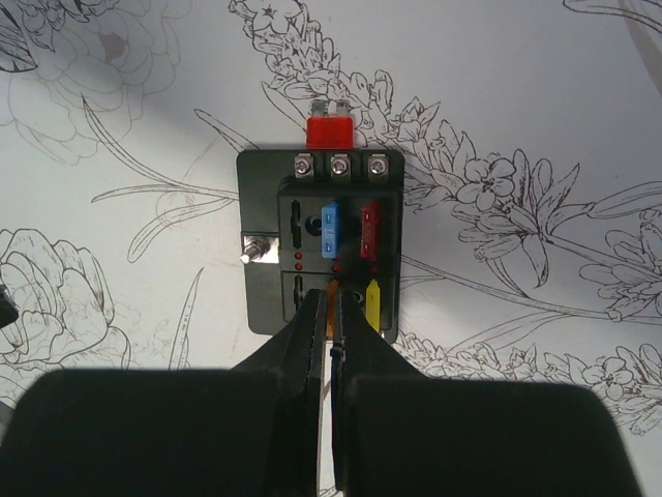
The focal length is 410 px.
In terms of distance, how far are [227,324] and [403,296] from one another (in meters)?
0.089

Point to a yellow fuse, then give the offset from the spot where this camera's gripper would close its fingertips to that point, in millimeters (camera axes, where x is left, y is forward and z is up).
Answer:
[371, 303], offset (-20, 11, -3)

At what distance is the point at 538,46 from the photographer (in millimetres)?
145

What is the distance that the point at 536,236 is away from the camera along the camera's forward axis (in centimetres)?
16.3

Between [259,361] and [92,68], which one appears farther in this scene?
[92,68]

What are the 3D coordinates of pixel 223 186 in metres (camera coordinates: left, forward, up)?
(0.050, 0.182, 0.029)

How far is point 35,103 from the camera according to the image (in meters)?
0.189

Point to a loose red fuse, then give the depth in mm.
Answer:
(329,132), 165 mm

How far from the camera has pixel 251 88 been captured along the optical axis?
0.168 meters

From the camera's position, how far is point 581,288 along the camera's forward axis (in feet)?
0.543

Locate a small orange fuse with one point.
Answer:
(331,305)

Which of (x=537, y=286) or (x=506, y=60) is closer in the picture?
(x=506, y=60)

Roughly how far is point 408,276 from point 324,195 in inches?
2.12

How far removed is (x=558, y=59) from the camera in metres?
0.145

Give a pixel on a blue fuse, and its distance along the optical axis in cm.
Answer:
(331,230), 14.8 cm

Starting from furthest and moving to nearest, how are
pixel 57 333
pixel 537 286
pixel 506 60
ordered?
pixel 57 333 → pixel 537 286 → pixel 506 60

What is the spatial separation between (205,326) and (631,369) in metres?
0.195

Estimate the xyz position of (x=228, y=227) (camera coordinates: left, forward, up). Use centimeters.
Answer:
(4.9, 18.8, 1.1)

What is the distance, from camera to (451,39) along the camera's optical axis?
5.88 inches

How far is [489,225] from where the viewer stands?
6.51 inches

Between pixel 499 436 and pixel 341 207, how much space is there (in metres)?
0.128

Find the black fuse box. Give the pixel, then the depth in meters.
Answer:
[264, 208], 0.177 meters
